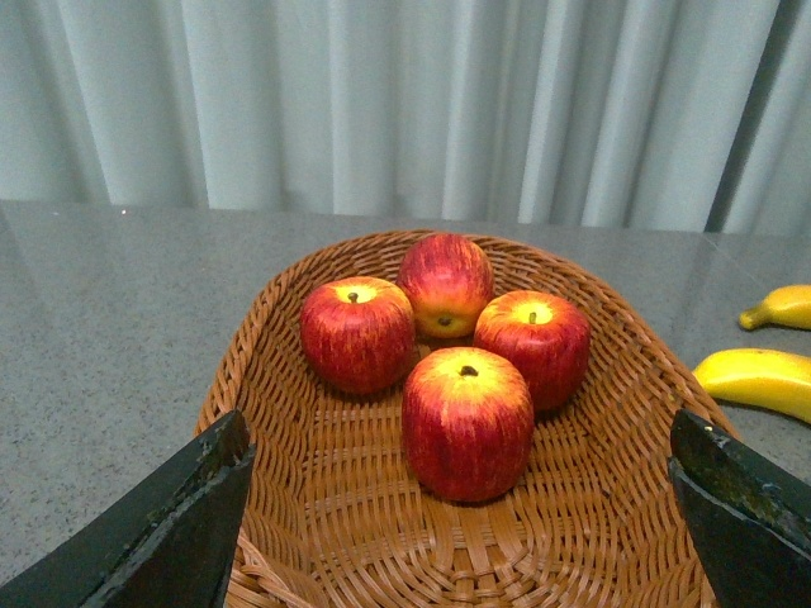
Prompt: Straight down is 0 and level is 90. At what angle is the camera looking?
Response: 61 degrees.

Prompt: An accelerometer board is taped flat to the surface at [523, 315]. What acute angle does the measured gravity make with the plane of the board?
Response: 80 degrees.

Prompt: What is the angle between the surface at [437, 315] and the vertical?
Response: 12 degrees.

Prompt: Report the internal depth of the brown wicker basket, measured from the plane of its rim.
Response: 5.6 centimetres.

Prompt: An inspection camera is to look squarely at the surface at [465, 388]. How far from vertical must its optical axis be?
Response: 4 degrees.

